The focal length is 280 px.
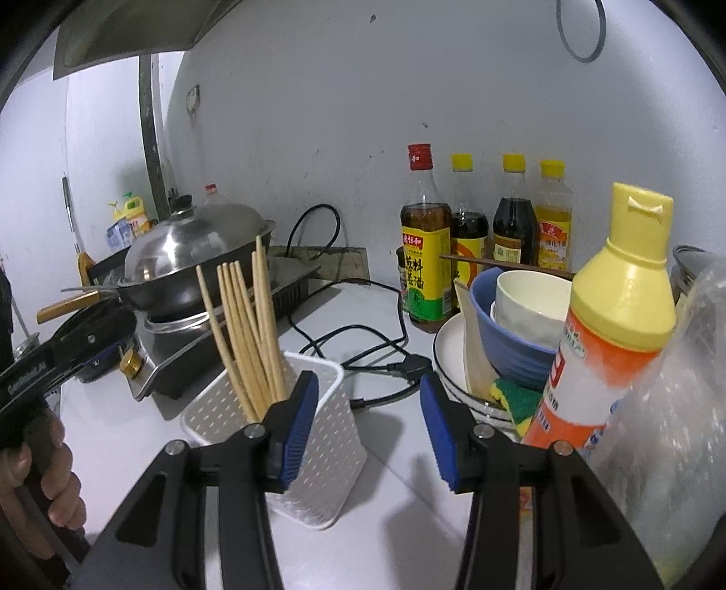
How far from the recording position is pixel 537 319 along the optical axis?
0.194 meters

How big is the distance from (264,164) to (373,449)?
25.44 inches

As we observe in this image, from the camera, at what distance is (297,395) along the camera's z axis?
0.101 metres

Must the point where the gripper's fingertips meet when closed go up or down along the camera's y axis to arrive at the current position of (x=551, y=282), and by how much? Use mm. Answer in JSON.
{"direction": "up", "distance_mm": 62}

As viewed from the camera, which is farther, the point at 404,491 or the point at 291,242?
the point at 291,242

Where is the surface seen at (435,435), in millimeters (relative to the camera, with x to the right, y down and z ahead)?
(25, 47, 90)

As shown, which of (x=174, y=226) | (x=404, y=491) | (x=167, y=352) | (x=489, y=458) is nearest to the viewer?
(x=489, y=458)

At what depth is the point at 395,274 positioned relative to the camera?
0.550 m

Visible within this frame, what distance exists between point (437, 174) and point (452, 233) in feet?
0.399

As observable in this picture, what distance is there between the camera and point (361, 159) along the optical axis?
0.466m

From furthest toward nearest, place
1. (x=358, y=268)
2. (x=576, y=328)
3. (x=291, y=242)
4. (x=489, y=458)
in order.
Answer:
(x=291, y=242) → (x=358, y=268) → (x=576, y=328) → (x=489, y=458)

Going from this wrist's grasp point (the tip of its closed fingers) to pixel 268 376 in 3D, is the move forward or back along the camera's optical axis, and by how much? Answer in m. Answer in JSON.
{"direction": "forward", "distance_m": 0.077}

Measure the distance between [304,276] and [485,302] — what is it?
1.017ft

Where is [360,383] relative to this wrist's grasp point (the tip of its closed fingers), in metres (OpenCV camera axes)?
(-0.008, 0.062, 0.207)

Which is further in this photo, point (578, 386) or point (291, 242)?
point (291, 242)

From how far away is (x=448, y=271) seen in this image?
1.202 feet

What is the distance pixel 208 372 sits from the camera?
1.261ft

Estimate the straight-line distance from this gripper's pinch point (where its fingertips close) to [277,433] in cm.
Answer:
5.9

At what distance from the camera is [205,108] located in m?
0.600

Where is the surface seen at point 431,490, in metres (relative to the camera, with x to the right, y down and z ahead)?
(0.057, 0.163, 0.200)

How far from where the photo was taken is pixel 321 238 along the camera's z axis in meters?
0.606

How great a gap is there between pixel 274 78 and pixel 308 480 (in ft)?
2.337

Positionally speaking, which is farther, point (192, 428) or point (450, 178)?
point (450, 178)

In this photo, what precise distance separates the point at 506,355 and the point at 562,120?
0.343m

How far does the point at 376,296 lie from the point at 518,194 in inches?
12.47

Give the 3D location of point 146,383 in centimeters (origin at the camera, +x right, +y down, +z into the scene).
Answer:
(-28.3, 10.2, 26.4)

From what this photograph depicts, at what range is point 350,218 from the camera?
0.541 metres
